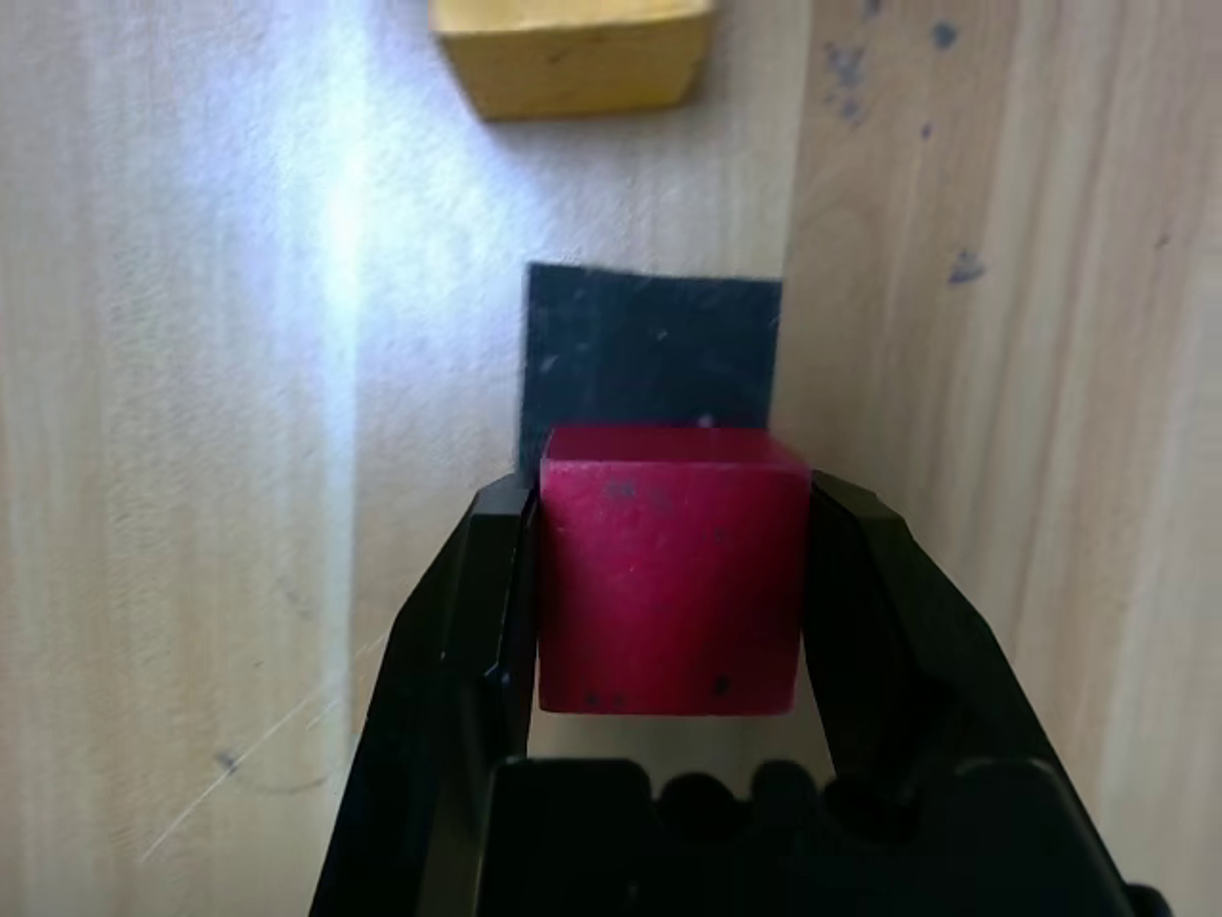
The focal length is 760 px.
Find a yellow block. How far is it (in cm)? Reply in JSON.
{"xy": [527, 58], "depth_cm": 11.0}
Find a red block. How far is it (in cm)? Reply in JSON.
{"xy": [673, 526], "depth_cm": 11.1}
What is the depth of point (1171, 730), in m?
0.158
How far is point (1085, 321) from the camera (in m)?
0.145
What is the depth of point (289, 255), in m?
0.143
